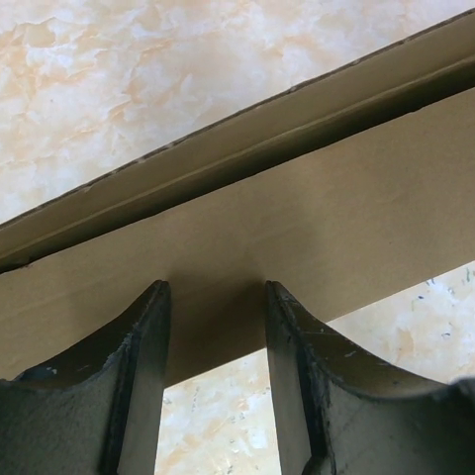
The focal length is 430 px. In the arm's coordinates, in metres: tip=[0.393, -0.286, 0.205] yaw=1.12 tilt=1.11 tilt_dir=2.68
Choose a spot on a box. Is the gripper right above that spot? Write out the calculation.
Box: pixel (332, 195)
Going straight down, the gripper lands at: (217, 294)
Error right in the picture ~ 0.042 m
Error up in the picture ~ 0.035 m
Picture right, in the arm's axes = (cos(yaw), sin(yaw)) = (cos(1.12), sin(1.12)) = (0.436, 0.900)
Picture up, in the arm's axes = (-sin(yaw), cos(yaw)) = (-0.900, 0.436)
Move = error right * picture right + error up * picture up = 0.042 * (0.436, 0.900) + 0.035 * (-0.900, 0.436) = (-0.013, 0.053) m
New position = tip + move = (0.393, -0.286) + (-0.013, 0.053) = (0.380, -0.233) m
Length of the move = sqrt((-0.013)**2 + 0.053**2) = 0.055 m
Lined up (within 0.02 m)? 0.055 >= 0.02, so no
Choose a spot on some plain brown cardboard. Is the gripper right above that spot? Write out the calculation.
Plain brown cardboard: pixel (442, 185)
Going straight down, the gripper lands at: (217, 294)
Error right in the picture ~ 0.082 m
Error up in the picture ~ 0.039 m
Picture right, in the arm's axes = (cos(yaw), sin(yaw)) = (cos(1.12), sin(1.12)) = (0.436, 0.900)
Picture up, in the arm's axes = (-sin(yaw), cos(yaw)) = (-0.900, 0.436)
Move = error right * picture right + error up * picture up = 0.082 * (0.436, 0.900) + 0.039 * (-0.900, 0.436) = (0.001, 0.091) m
New position = tip + move = (0.393, -0.286) + (0.001, 0.091) = (0.394, -0.195) m
Length of the move = sqrt(0.001**2 + 0.091**2) = 0.091 m
Lined up (within 0.02 m)? 0.091 >= 0.02, so no
